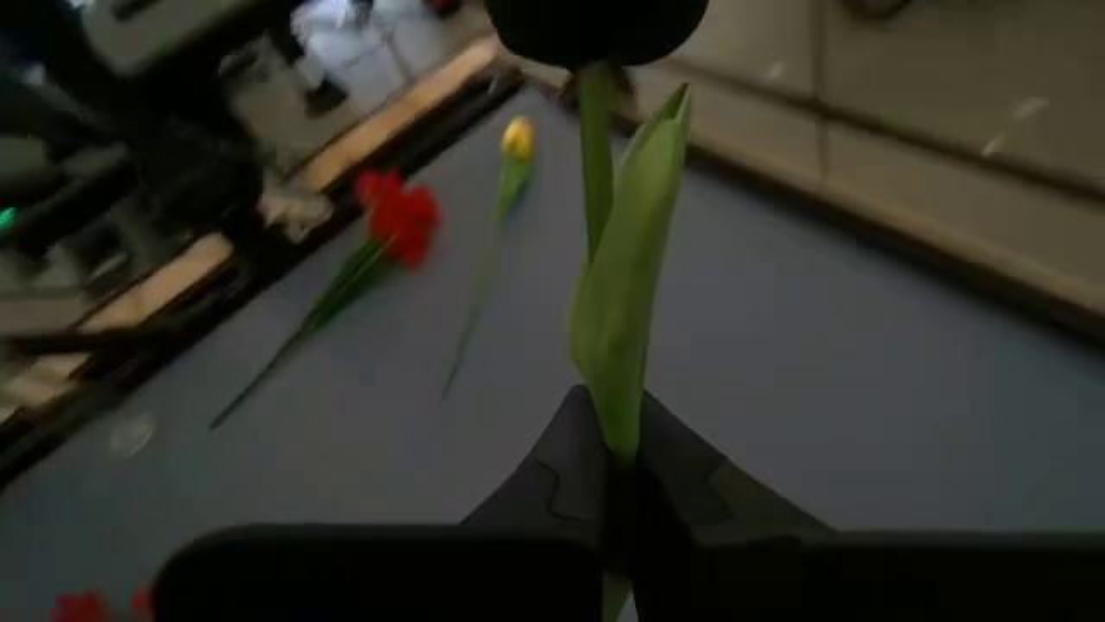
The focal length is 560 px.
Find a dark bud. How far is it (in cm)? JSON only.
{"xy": [594, 26], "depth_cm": 8.3}
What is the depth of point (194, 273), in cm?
66.3
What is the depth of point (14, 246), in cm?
81.0
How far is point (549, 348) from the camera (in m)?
0.455
